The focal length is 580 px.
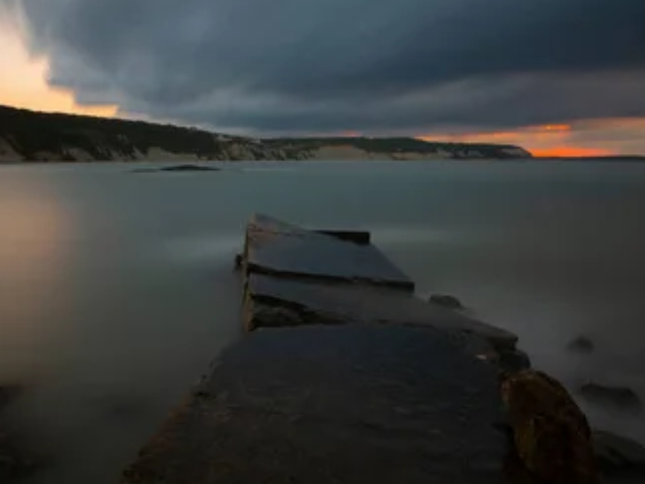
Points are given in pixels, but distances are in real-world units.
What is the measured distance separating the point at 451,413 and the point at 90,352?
4.99m

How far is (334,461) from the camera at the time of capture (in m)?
3.11

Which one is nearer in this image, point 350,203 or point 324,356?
point 324,356

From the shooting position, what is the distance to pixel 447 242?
1842 cm

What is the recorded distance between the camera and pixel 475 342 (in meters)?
5.29

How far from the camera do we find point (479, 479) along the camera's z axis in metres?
2.97

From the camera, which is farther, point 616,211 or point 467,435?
point 616,211

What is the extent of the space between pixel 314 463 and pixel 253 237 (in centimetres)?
927

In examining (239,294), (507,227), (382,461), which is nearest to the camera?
(382,461)

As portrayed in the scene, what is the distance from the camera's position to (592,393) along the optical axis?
20.2 ft

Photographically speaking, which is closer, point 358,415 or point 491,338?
point 358,415

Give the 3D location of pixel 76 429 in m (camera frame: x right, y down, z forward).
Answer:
(-2.08, 1.58, 4.98)

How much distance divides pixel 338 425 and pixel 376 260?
289 inches

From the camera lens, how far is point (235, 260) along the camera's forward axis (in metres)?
14.3

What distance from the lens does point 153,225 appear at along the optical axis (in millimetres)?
22384

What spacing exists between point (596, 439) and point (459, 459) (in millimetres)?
1975

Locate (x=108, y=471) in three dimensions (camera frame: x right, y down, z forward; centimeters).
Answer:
(-157, 167, 432)

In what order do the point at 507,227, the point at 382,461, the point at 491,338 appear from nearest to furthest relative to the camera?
the point at 382,461 < the point at 491,338 < the point at 507,227

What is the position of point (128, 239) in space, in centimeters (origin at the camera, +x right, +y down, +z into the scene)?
(-623, -11, 1848)

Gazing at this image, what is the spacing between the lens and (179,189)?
147 ft

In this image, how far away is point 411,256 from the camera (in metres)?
15.8

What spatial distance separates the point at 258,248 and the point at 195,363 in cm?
407

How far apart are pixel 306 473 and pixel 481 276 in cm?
1082
